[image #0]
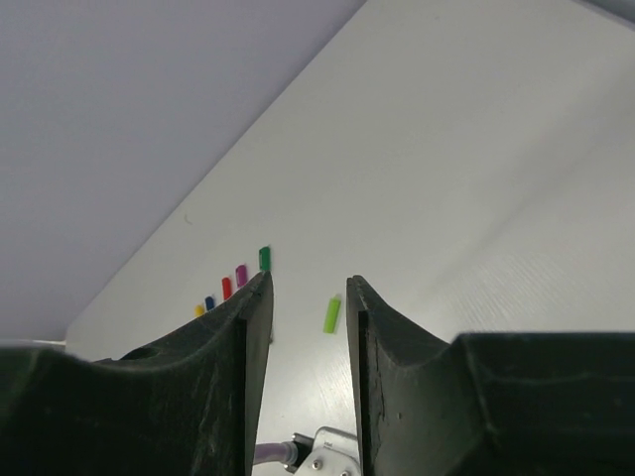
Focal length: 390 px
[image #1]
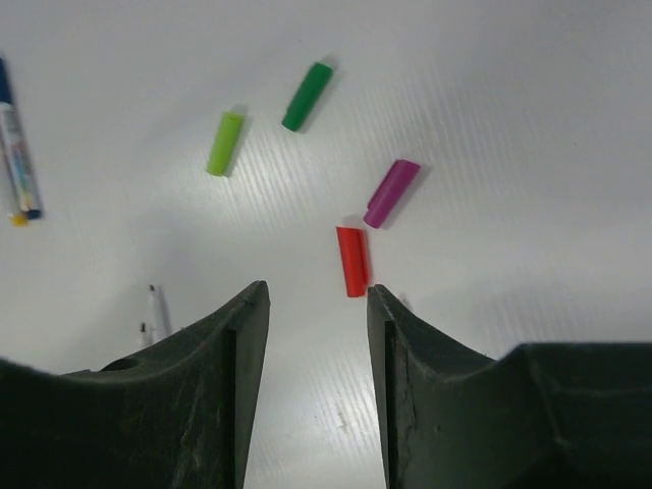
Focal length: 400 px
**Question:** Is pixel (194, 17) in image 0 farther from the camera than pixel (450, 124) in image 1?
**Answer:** Yes

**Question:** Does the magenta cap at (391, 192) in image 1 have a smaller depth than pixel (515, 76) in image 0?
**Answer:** Yes

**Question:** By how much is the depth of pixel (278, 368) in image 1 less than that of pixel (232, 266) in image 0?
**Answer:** 34.9 cm

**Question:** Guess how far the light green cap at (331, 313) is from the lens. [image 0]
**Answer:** About 46.2 cm

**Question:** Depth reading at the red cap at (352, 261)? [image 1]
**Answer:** About 23.1 cm

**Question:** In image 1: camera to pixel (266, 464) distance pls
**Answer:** About 27.6 cm

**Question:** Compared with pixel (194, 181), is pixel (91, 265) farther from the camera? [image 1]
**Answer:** Yes

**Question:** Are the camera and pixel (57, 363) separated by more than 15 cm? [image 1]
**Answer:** Yes

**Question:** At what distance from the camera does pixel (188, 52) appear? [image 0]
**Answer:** About 57.4 cm

